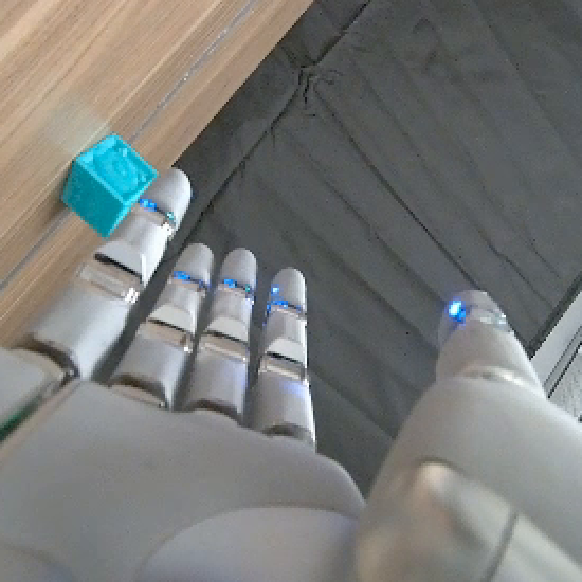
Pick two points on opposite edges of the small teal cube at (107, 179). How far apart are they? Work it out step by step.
Real size ~ 7.0 cm
Edges: (78, 212), (133, 150)
Size in pixels = sqrt((133 - 78)**2 + (212 - 150)**2) = 83 px
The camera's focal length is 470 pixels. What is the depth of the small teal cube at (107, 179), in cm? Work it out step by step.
Depth = focal length * real size / size in pixels = 470 * 7.0 / 83 = 39.6 cm
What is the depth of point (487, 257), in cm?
105.7
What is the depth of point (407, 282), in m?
1.001
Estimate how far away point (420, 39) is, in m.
0.969
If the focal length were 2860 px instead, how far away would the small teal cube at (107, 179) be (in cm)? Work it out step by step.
Depth = focal length * real size / size in pixels = 2860 * 7.0 / 83 = 241.2 cm
